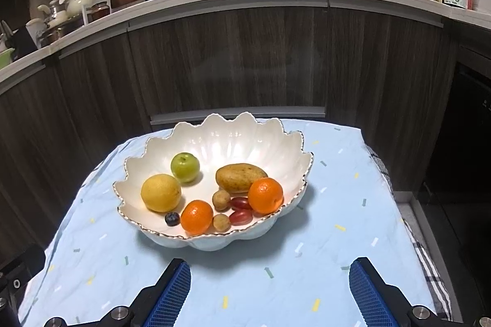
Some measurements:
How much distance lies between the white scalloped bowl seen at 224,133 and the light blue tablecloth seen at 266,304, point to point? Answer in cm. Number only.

30.4

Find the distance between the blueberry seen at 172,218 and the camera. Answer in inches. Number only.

12.9

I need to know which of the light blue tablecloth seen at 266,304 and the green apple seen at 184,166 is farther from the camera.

green apple

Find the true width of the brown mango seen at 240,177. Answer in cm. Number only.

4.3

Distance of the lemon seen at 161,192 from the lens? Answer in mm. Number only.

328

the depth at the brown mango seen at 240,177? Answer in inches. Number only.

13.9

